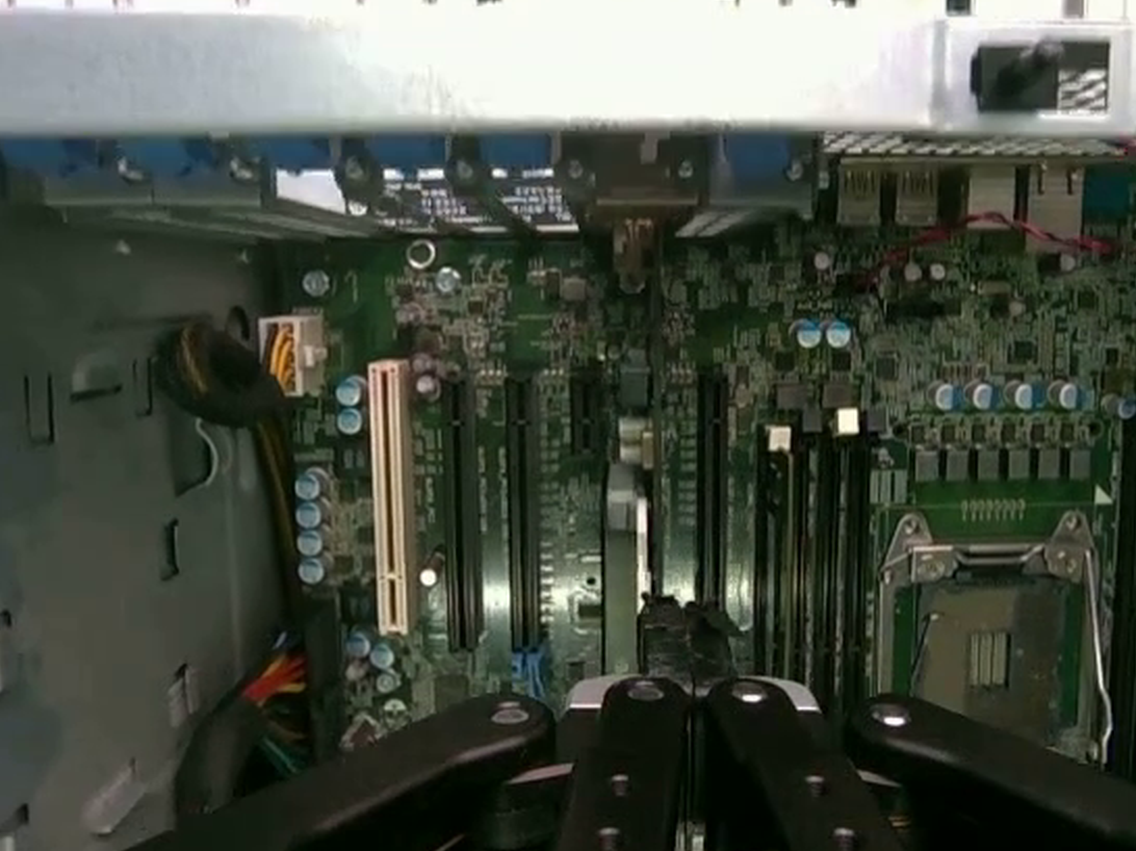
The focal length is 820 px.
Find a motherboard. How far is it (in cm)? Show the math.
Pixel: (833, 431)
Opposite edges: (296, 449), (1122, 465)
Apparent size = √((1122 - 296)² + (465 - 449)²) = 826 px
Actual size ≈ 27.4 cm
Distance = focal length · actual size / apparent size = 820 · 27.4 / 826 = 27.2 cm
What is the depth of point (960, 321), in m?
0.27
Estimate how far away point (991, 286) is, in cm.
26.6
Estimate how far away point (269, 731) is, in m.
0.23
